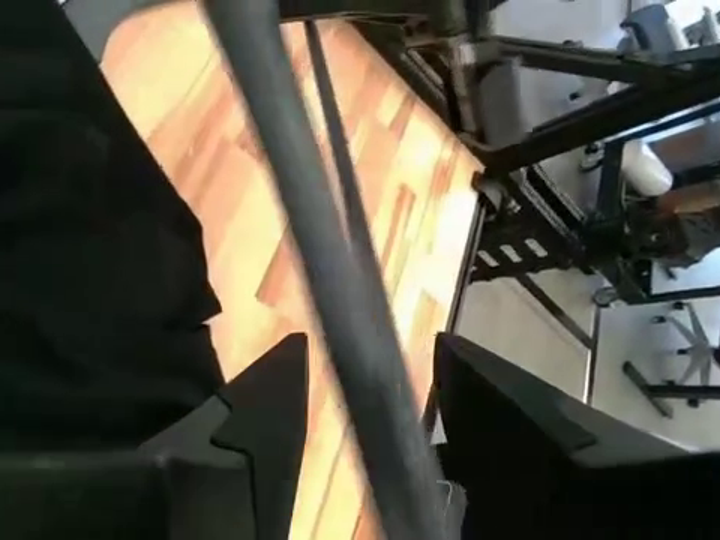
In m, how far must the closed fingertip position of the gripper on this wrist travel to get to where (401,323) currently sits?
0.398

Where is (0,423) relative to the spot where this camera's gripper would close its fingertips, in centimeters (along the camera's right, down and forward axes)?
(-16.2, 4.8, 9.2)

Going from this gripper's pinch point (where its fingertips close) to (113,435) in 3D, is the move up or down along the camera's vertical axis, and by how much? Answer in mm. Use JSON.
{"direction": "down", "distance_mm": 70}

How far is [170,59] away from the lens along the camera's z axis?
37.5 cm

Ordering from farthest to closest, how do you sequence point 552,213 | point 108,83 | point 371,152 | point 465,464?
point 552,213 → point 371,152 → point 108,83 → point 465,464

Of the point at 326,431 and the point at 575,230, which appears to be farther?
the point at 575,230

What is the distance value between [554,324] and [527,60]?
212.6 cm

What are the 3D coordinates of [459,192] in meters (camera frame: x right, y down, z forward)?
(0.123, -0.096, 0.613)

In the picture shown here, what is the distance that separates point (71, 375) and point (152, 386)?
0.153ft

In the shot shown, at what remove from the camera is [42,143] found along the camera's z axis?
10.82 inches

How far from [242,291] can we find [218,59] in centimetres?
19.9

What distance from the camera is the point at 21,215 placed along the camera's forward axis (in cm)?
25.1

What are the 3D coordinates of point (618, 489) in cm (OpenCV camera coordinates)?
(2.7, 2.3, 5.1)

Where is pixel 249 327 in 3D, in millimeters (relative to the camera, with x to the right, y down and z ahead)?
(-89, 47, 387)

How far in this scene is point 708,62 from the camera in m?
0.468

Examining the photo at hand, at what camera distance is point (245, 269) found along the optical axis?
39.3cm

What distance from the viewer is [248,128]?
41.5cm

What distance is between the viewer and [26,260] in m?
0.243

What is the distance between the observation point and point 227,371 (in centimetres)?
36.9

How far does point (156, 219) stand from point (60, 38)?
0.128 metres

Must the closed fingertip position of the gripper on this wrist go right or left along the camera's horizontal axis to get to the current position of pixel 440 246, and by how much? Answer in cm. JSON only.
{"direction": "right", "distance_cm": 8.8}

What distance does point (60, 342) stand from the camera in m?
0.234

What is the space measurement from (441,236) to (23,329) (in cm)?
43.9

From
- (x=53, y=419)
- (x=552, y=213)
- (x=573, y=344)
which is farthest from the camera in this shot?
(x=573, y=344)

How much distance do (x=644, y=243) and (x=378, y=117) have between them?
0.446 meters

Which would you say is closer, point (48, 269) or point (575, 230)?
point (48, 269)

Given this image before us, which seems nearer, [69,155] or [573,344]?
[69,155]
